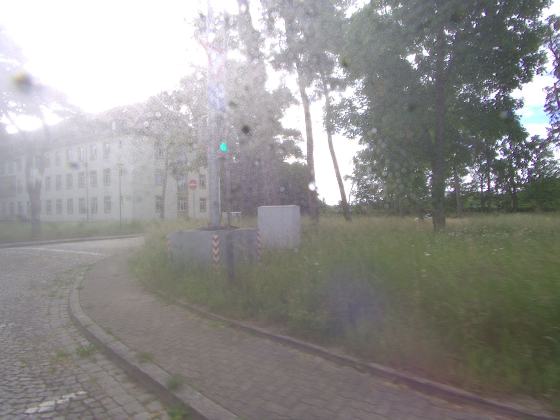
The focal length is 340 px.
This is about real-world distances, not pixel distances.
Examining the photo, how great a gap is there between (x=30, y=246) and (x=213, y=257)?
1799 centimetres

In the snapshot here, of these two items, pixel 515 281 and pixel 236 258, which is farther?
pixel 236 258

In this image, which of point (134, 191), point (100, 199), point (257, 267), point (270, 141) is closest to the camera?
point (257, 267)

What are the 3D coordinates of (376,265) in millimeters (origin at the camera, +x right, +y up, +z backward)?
(1189, -653, -4193)

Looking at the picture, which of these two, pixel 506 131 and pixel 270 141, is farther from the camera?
pixel 506 131

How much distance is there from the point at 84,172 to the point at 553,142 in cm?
6365

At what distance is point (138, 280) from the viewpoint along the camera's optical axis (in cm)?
784

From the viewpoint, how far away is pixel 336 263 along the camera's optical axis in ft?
17.3

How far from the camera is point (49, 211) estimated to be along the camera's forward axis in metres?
54.4

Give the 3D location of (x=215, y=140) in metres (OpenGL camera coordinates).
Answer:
(-1.39, 1.44, -7.46)

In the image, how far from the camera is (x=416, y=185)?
58.9ft

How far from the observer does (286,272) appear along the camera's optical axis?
5628mm

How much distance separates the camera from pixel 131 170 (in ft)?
144

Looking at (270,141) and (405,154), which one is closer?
(270,141)

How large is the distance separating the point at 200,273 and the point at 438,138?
14.2 meters

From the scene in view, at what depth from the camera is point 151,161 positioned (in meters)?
46.2

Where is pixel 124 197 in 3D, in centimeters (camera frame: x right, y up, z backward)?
(-2004, 157, -4472)

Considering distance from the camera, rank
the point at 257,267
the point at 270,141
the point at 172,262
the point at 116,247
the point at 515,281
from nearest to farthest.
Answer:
1. the point at 515,281
2. the point at 257,267
3. the point at 172,262
4. the point at 270,141
5. the point at 116,247

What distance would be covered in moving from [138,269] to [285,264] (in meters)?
5.13

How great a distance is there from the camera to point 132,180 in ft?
144

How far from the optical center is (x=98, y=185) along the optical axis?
47.6 meters

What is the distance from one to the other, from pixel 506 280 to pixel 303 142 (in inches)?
386

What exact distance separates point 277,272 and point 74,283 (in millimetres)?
5797
